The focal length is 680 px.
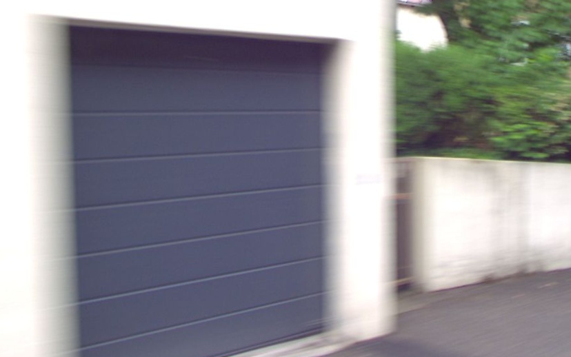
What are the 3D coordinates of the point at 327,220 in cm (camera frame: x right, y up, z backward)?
(34, -33, -550)

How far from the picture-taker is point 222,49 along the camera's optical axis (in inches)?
188

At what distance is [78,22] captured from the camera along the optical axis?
4.08 metres

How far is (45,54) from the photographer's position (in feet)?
12.7

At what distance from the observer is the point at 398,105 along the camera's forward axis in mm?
8772

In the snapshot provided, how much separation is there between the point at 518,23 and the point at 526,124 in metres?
1.52

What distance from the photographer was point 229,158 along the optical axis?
4856 millimetres

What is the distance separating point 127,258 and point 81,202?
47 cm

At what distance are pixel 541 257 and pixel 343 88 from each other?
4584 mm

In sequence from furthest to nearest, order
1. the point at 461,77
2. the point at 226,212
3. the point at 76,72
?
the point at 461,77
the point at 226,212
the point at 76,72

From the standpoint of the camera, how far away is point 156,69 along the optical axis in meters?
4.43

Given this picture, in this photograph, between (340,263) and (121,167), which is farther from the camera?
(340,263)

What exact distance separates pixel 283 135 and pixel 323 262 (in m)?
1.06

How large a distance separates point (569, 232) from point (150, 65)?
668cm

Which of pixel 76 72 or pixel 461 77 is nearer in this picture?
pixel 76 72

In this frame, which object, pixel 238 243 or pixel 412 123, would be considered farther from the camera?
pixel 412 123

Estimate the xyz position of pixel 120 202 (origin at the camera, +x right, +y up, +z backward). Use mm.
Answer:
(-1054, -146, -4355)

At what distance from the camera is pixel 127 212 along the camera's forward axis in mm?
4369

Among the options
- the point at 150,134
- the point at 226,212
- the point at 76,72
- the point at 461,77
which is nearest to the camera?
the point at 76,72

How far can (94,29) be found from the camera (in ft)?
13.7

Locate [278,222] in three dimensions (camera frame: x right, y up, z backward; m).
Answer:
(-0.05, -0.32, -5.18)

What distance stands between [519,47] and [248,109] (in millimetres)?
5478

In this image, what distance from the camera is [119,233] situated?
4347mm
